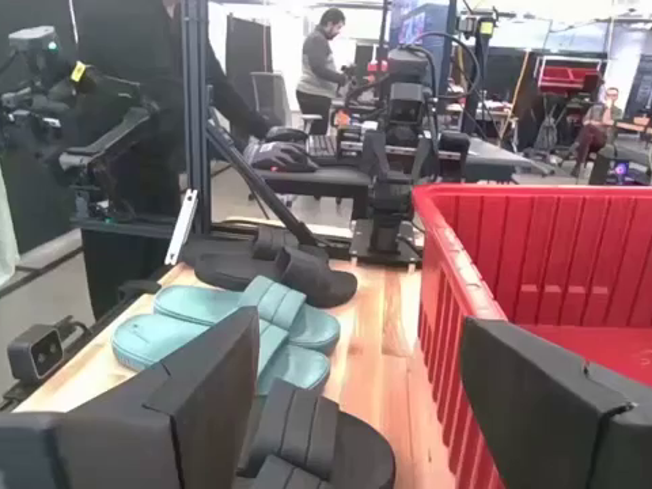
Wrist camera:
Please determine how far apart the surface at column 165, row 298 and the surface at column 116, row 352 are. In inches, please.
Just about 4.4 inches.
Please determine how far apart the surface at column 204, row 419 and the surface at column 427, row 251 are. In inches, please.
Just about 19.3 inches.
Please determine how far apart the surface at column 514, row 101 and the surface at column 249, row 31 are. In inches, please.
Just about 125.7 inches.
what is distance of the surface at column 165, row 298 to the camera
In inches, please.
Maybe 23.5 inches.
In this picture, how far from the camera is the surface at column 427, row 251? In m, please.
Roughly 0.538 metres.
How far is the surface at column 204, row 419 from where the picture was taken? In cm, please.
6.8 centimetres, roughly.
